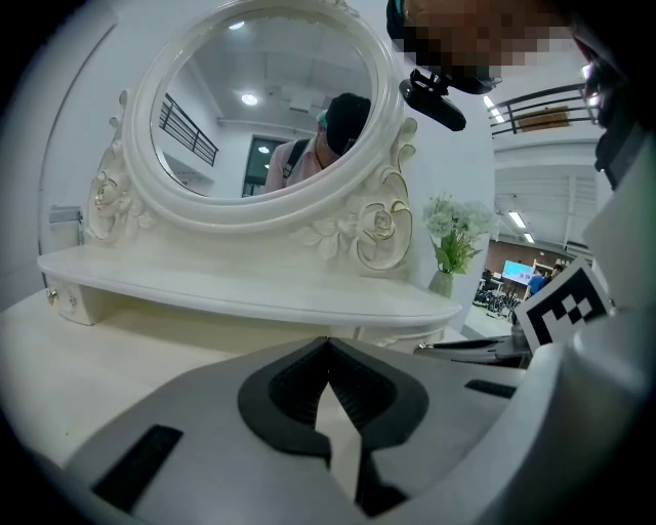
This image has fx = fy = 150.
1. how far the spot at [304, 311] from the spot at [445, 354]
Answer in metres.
0.17 m.
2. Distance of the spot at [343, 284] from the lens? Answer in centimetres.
22 cm.
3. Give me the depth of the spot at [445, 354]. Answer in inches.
6 in.
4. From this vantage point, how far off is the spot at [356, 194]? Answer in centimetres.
24 cm.
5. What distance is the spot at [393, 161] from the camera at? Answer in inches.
9 in.
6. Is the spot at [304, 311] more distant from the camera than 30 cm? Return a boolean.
False
